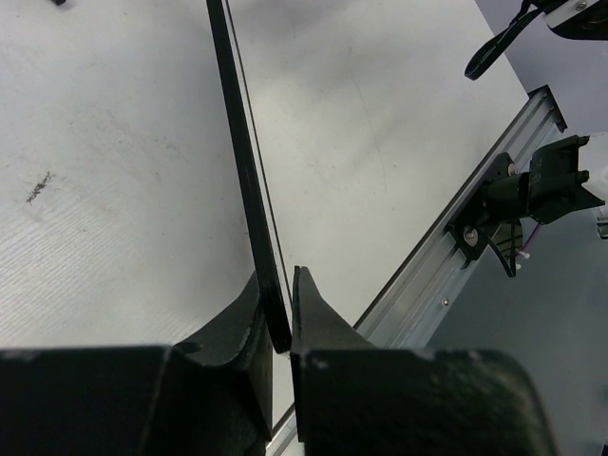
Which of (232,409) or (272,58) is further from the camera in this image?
(272,58)

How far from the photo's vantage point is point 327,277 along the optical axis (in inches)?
15.67

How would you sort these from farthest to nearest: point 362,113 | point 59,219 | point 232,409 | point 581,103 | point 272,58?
1. point 581,103
2. point 362,113
3. point 272,58
4. point 59,219
5. point 232,409

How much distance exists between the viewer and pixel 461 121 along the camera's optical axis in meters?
0.56

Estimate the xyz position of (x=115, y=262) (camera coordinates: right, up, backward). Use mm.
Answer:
(-151, -25, -300)

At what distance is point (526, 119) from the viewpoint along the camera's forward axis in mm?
639

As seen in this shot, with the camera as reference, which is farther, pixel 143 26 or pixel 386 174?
pixel 386 174

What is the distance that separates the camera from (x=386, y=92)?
19.06 inches

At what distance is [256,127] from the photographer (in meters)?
0.38

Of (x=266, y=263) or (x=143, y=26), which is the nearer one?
(x=266, y=263)

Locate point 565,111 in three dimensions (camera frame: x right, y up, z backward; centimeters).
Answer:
(49.2, 22.5, -68.9)

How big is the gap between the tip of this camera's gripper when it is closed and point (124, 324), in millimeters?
208

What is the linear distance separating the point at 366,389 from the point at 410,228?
0.46 metres

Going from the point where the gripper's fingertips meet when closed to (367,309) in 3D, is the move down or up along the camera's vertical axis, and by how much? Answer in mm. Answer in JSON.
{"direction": "down", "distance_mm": 69}

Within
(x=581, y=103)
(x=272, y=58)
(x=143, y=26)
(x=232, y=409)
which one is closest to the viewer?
(x=232, y=409)

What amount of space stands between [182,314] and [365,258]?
0.686ft

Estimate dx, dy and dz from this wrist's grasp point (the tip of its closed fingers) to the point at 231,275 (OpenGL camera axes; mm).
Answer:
(-60, -22, -197)

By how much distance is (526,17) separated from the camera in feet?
0.83

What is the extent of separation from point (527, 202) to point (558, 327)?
0.870 feet

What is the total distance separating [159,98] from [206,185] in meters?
0.09

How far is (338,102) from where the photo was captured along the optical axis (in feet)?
1.45

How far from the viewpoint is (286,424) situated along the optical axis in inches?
2.50

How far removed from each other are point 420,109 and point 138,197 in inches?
15.21

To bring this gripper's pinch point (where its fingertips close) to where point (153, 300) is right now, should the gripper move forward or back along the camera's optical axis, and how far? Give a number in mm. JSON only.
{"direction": "forward", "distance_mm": 160}

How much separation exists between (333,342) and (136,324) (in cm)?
27.0

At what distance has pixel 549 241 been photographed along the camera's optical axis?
630 mm

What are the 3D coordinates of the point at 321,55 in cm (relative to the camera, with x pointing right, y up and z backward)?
(2.3, 20.9, -43.9)
